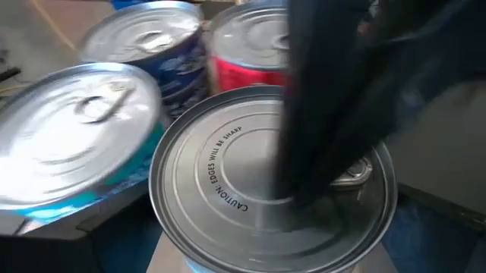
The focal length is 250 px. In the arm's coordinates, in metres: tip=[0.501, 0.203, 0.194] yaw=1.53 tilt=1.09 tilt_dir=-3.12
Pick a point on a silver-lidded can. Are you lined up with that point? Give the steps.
Silver-lidded can: pixel (147, 37)
Going straight down, the gripper lands at: (267, 181)
Offset right in the picture ~ -0.071 m
Offset up in the picture ~ 0.094 m
Picture right, in the arm's axes = (cos(yaw), sin(yaw)) = (cos(1.53), sin(1.53)) = (0.041, 0.999)
Picture up, in the arm's axes = (-sin(yaw), cos(yaw)) = (-0.999, 0.041)
Move = offset right * picture right + offset up * picture up = -0.071 * (0.041, 0.999) + 0.094 * (-0.999, 0.041) = (-0.097, -0.067) m
Target = tip + move = (0.501, 0.203) + (-0.097, -0.067) = (0.404, 0.136) m
Distance to move = sqrt((-0.097)**2 + (-0.067)**2) = 0.118 m
Lined up (within 0.02 m)? 0.118 >= 0.02, so no
